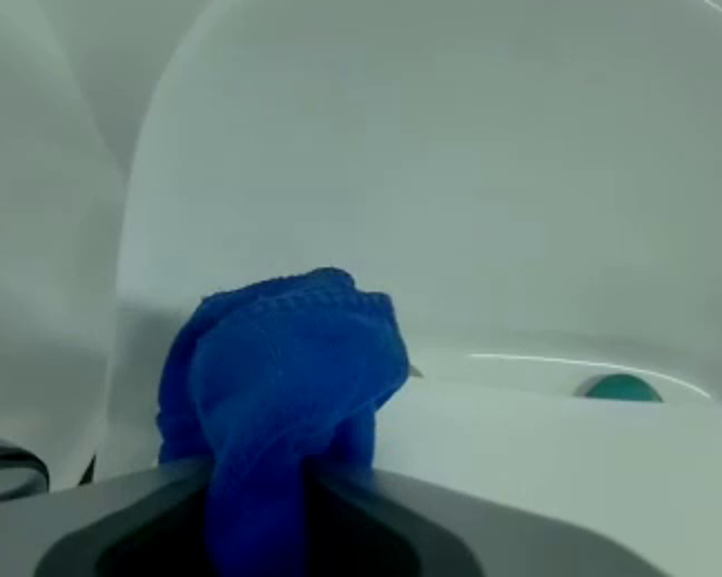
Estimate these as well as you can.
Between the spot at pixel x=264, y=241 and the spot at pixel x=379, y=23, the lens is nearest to the spot at pixel x=379, y=23.
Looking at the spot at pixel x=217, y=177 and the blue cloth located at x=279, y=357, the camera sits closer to the blue cloth located at x=279, y=357.
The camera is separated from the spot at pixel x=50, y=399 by 0.37 metres.
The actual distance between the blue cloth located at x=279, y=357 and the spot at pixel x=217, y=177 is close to 0.09 metres.
